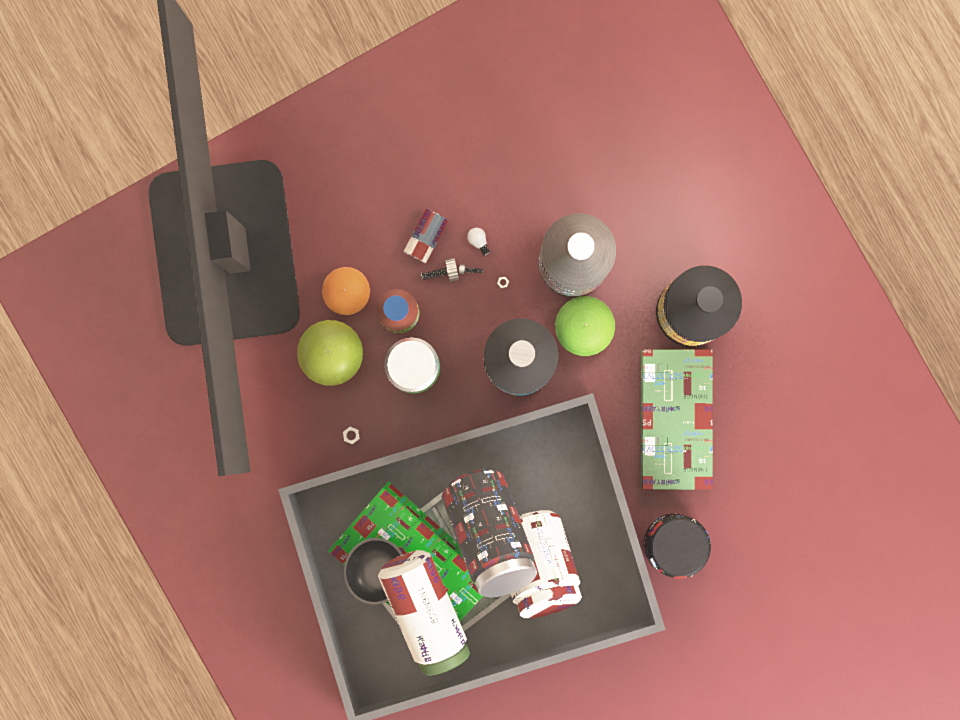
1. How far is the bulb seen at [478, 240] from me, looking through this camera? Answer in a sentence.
In this image, the depth of the bulb seen at [478, 240] is roughly 3.61 meters.
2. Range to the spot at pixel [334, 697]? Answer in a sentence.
The depth of the spot at pixel [334, 697] is 3.61 meters.
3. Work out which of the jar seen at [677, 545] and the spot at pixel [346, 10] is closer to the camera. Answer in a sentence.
Of the jar seen at [677, 545] and the spot at pixel [346, 10], nearest the camera position is the jar seen at [677, 545].
